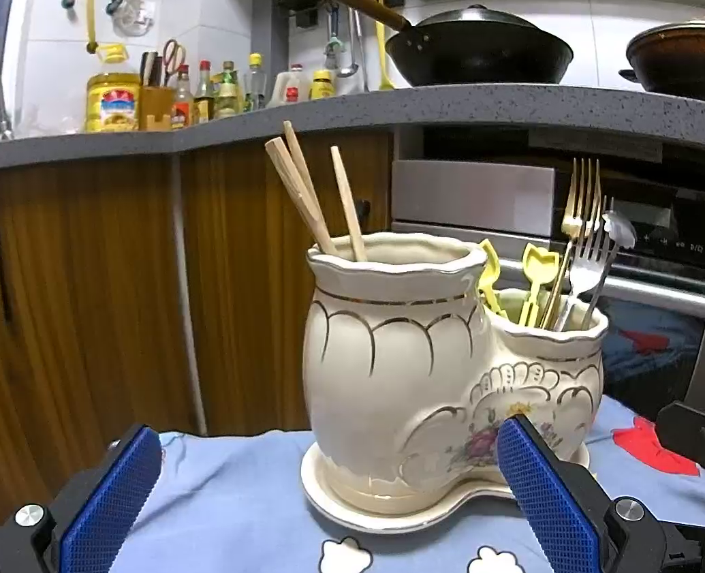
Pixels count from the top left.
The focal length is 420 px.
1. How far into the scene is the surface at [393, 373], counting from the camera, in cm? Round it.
17 cm
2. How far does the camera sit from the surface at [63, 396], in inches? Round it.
24 in
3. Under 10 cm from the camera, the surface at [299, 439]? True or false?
false
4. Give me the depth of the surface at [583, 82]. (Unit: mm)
776 mm
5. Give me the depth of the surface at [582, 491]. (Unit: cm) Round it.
7 cm
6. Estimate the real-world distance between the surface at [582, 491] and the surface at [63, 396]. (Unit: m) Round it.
0.79 m
